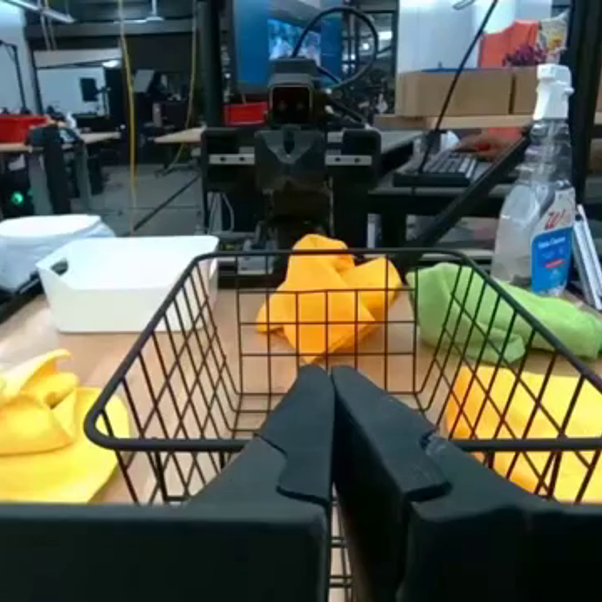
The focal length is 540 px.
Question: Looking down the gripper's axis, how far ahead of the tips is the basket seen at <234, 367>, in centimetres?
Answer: It's 39 cm.

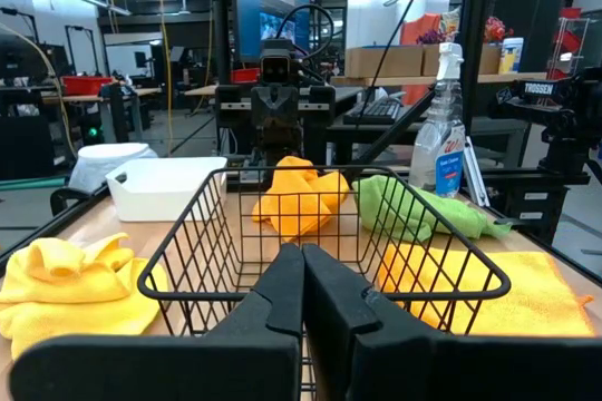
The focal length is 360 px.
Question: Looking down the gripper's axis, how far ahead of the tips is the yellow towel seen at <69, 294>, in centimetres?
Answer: It's 19 cm.

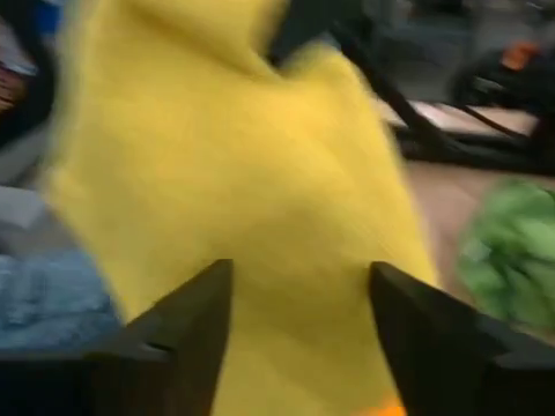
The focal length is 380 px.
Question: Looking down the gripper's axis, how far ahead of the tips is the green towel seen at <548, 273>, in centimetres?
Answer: It's 19 cm.

